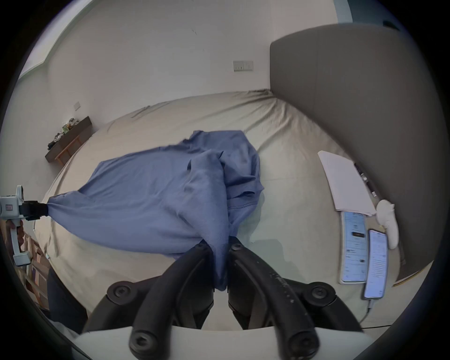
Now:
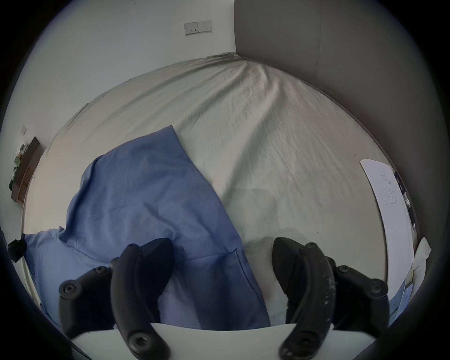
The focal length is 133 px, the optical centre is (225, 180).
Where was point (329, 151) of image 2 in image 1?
[301, 147]
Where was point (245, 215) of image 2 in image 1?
[262, 156]
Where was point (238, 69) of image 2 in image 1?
[269, 107]
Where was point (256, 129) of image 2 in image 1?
[270, 137]
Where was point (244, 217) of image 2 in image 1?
[262, 156]
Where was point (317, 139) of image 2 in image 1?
[296, 143]
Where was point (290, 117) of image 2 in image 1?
[287, 134]
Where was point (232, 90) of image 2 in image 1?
[263, 121]
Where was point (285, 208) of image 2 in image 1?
[275, 157]
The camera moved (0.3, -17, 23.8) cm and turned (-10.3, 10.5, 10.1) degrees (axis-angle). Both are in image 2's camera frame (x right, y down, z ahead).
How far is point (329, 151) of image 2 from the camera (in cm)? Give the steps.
In image 1: (301, 147)
Lens distortion: too large to triangulate
Estimated depth: about 14.2 cm
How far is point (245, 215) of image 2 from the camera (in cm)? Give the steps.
In image 1: (262, 156)
Lens distortion: small
Corrected for the turn = (262, 156) rotated by (10.3, -10.5, -10.1) degrees = (231, 127)
Shift in y = 127 - 215 = -88 px
Pixels from centre = 127 - 180 = -53 px
Depth = (focal length * move down - pixels from centre * move ahead) / shift = (133 * (-17) - (-53) * 23.8) / (-88) = (-2261 - (-1261.4)) / (-88) = -999.6 / (-88) = 11.4 cm
